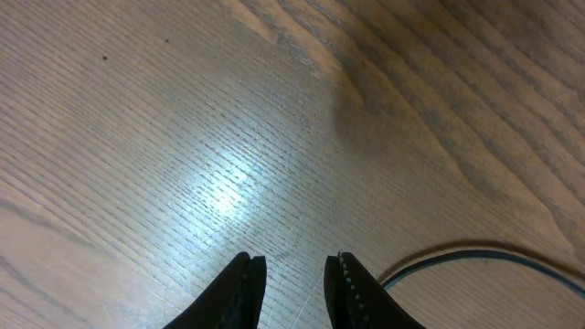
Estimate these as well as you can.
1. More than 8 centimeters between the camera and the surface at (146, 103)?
yep
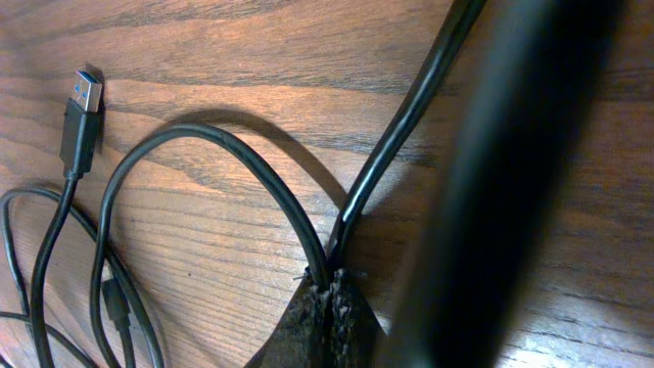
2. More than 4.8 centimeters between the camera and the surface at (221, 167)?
yep
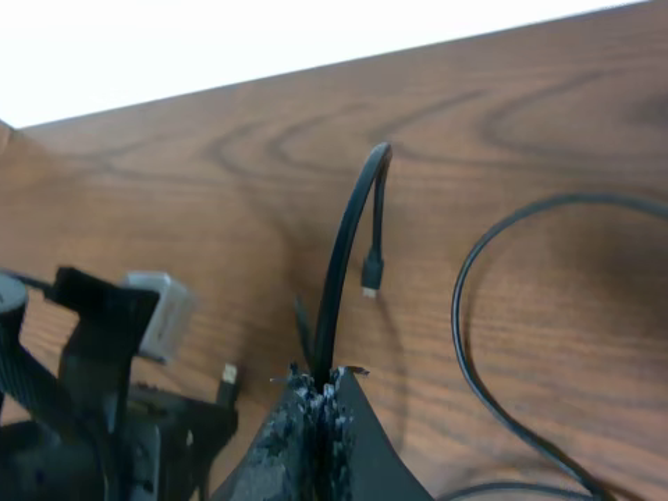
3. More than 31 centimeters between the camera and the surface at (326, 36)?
yep
